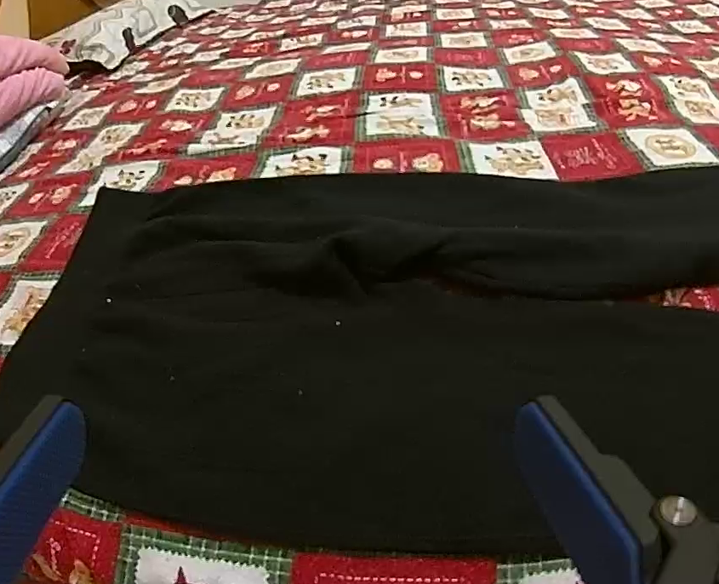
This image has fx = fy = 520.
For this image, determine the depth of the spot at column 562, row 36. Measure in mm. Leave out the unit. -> 737
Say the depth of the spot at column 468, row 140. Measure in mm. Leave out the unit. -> 486
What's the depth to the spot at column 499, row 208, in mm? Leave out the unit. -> 376
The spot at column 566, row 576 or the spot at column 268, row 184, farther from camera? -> spot at column 268, row 184
